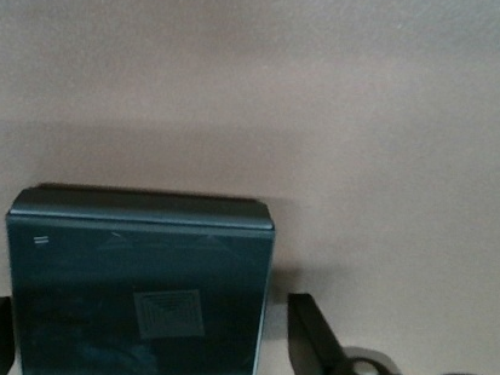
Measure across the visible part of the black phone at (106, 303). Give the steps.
Real span ≈ 6.6 cm
Edge pixels: (13, 303), (264, 303)
Span in the image = 264 − 13 = 251 px
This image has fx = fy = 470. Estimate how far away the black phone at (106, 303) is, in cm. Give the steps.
Depth = focal length × real span ÷ span in the image = 470 × 6.6 ÷ 251 = 12.4 cm
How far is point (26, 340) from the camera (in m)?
0.127
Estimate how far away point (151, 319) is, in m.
0.123
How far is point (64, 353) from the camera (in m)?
0.128
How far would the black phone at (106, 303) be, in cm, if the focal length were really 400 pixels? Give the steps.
Depth = focal length × real span ÷ span in the image = 400 × 6.6 ÷ 251 = 10.5 cm
